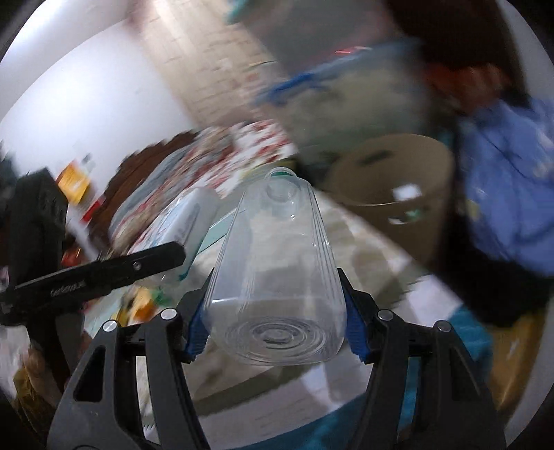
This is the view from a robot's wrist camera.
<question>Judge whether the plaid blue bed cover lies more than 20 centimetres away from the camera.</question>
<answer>Not in frame</answer>
